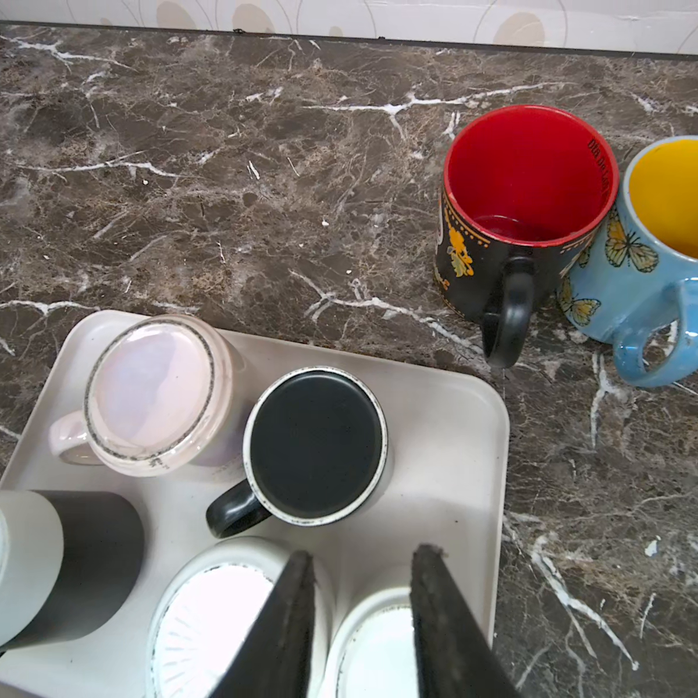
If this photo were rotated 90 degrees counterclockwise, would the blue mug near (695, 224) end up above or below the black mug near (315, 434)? Above.
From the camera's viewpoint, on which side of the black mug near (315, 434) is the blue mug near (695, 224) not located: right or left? Left.
